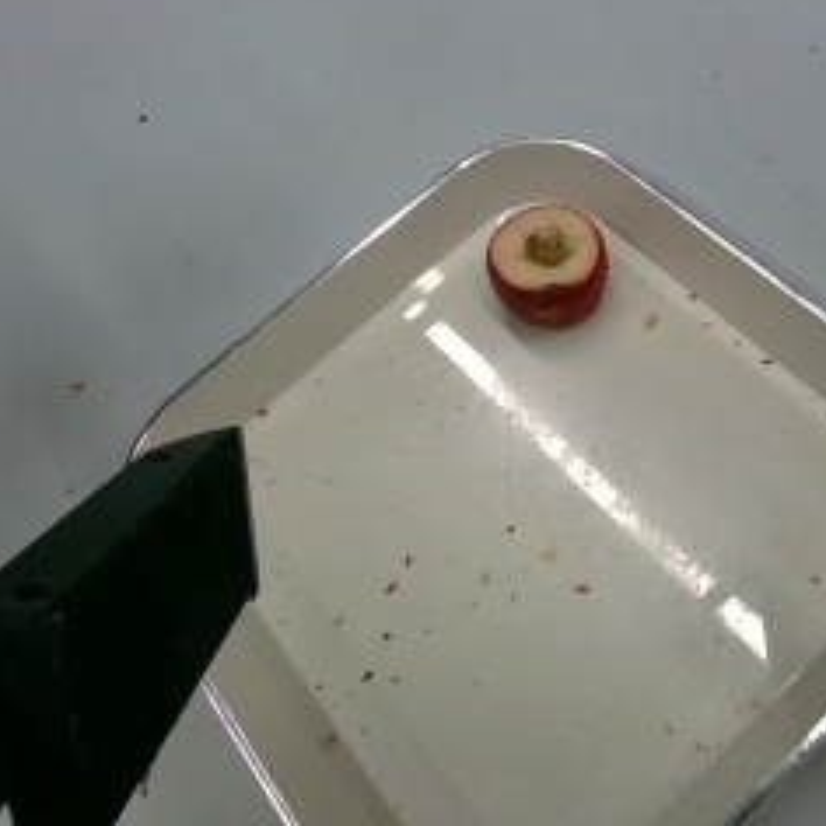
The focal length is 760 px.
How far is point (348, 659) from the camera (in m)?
0.170
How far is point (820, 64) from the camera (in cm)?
21.5
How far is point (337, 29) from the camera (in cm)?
25.9
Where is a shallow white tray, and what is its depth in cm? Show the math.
Pixel: (582, 607)
Edges: (256, 771), (812, 307)
Span in pixels = √((812 − 256)² + (771 − 307)²) = 724 px
Actual span ≈ 15.1 cm
Distance from the camera = focal length × actual span / span in pixels = 760 × 15.1 / 724 = 15.9 cm
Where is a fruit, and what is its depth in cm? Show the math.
Pixel: (547, 246)
Edges: (488, 266), (607, 266)
Span in pixels = 607 − 488 = 119 px
Actual span ≈ 2.8 cm
Distance from the camera = focal length × actual span / span in pixels = 760 × 2.8 / 119 = 17.9 cm
